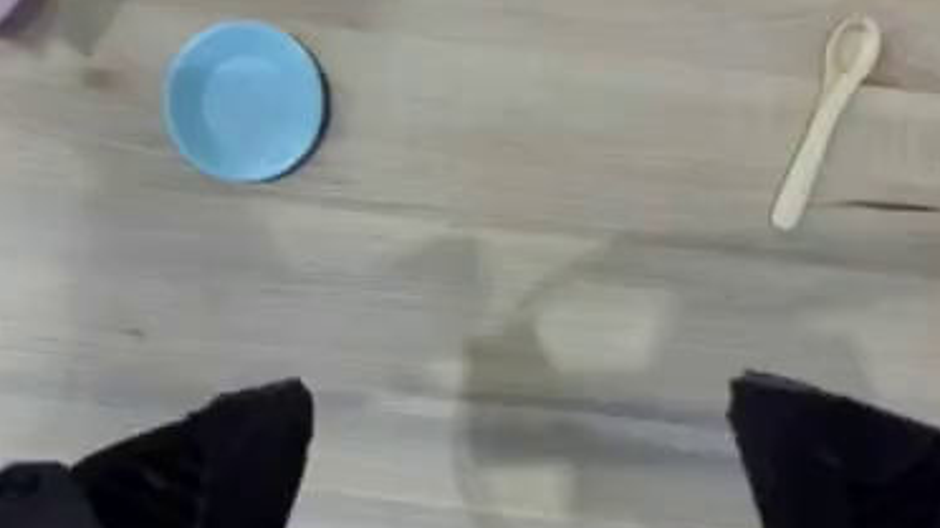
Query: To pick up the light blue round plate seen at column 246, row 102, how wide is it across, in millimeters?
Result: approximately 79 mm
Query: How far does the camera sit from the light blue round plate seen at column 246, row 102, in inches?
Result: approximately 18.2 in
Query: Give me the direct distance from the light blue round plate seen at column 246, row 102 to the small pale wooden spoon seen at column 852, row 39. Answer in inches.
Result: approximately 11.9 in
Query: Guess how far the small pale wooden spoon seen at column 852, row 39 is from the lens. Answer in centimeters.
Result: approximately 45.8 cm
